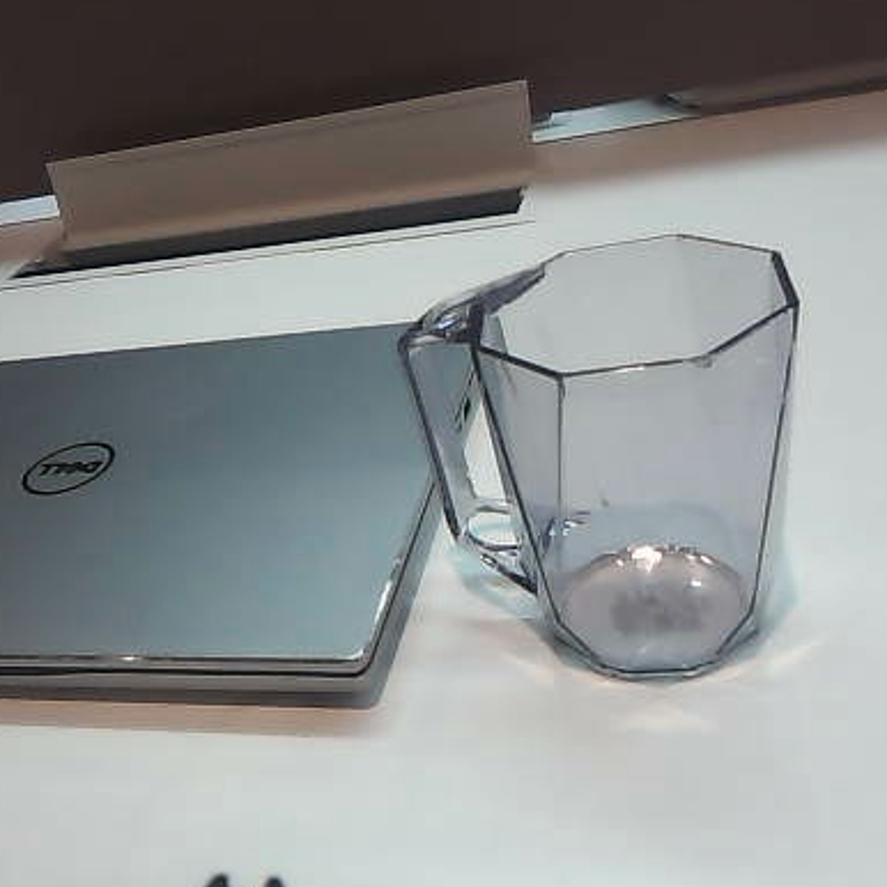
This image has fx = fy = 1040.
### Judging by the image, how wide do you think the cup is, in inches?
The physical width of the cup comes out to 3.9 inches.

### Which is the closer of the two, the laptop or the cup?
In this photo, of the laptop and the cup, the one closer to the camera is the cup.

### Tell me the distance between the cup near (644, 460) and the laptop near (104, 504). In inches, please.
Going straight from the cup to the laptop covers 8.9 inches.

